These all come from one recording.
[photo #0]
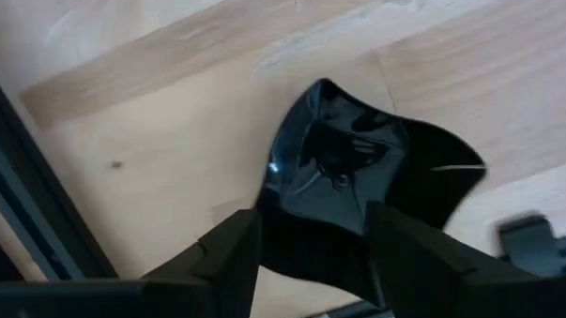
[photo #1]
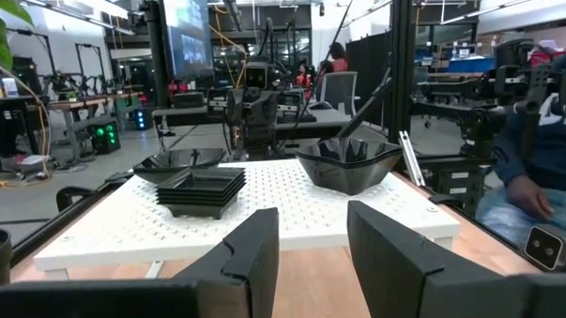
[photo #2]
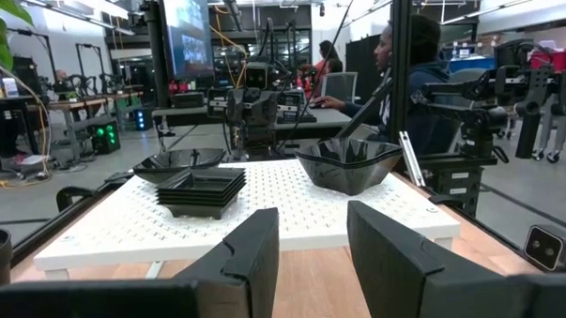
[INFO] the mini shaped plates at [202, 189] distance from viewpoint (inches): 10.1
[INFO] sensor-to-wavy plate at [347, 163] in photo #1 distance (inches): 11.3
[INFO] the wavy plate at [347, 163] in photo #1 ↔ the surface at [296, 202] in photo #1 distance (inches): 2.4
